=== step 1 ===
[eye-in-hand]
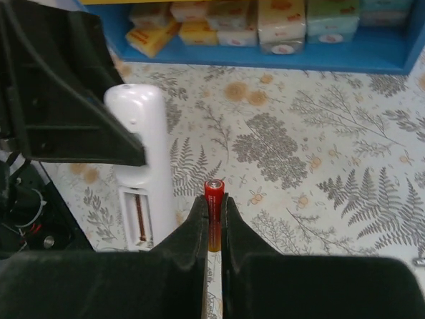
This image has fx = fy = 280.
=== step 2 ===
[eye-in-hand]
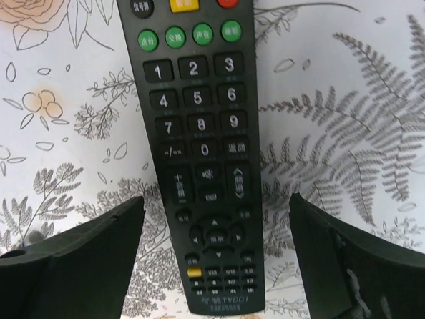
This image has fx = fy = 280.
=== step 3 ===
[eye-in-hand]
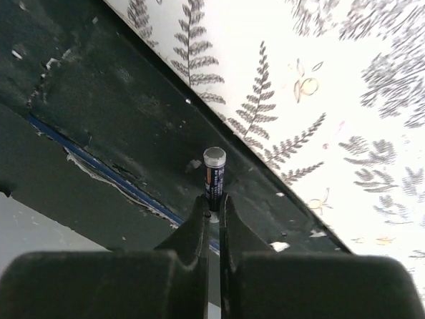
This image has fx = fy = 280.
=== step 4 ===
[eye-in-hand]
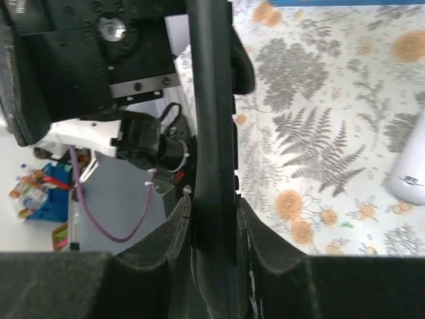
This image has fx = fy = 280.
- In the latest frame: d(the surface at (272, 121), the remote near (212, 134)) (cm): 34
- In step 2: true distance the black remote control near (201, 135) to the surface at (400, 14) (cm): 9
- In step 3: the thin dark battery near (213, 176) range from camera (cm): 13
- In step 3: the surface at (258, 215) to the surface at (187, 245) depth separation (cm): 9
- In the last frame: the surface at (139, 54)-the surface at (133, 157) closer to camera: surface at (139, 54)
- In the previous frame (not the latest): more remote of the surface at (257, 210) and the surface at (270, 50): surface at (257, 210)
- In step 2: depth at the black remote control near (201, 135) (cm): 12
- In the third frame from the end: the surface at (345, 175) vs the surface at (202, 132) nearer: surface at (202, 132)
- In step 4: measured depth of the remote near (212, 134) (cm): 11
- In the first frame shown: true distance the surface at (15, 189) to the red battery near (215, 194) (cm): 42
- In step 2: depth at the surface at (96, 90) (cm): 13
